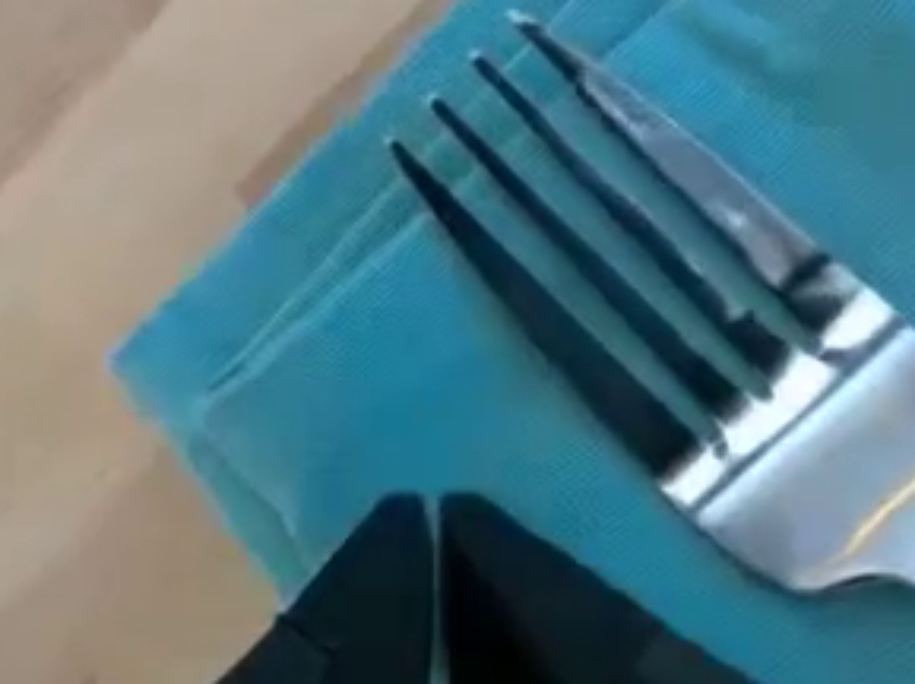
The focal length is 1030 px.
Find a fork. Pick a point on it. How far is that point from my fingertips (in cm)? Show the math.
Where the fingertips would meet: at (401, 543), depth ~ 11.0 cm
Fork: at (821, 470), depth ~ 10.9 cm
Forward = object depth - fingertip depth = 10.9 - 11.0 = -0.1 cm
Right of the fingertips ~ 4.5 cm
Down from the fingertips ~ -0.8 cm
Distance = sqrt(forward**2 + right**2 + down**2) = sqrt((-0.1)**2 + 4.5**2 + (-0.8)**2) = 4.6 cm
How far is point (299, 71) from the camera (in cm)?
14.2
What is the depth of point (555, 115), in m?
0.123
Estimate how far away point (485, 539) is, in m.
0.088
